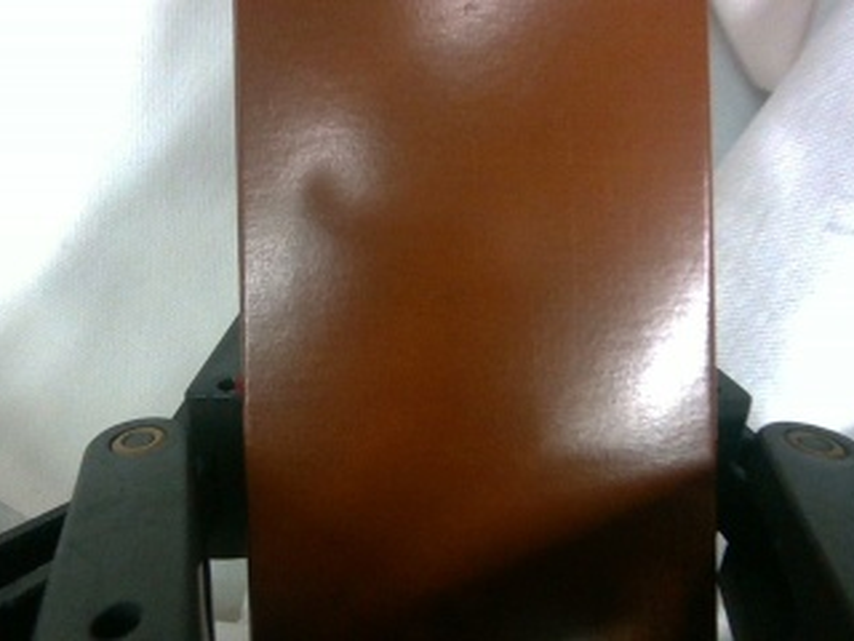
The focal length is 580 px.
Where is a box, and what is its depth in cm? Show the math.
Position in the image: (476, 321)
Opposite edges: (244, 320), (708, 320)
Size in the image = 708 - 244 = 464 px
True size ≈ 5.6 cm
Distance from the camera = focal length × true size / size in the image = 580 × 5.6 / 464 = 7.0 cm
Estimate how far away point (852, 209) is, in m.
0.098
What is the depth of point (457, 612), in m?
0.070
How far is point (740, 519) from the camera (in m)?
0.075
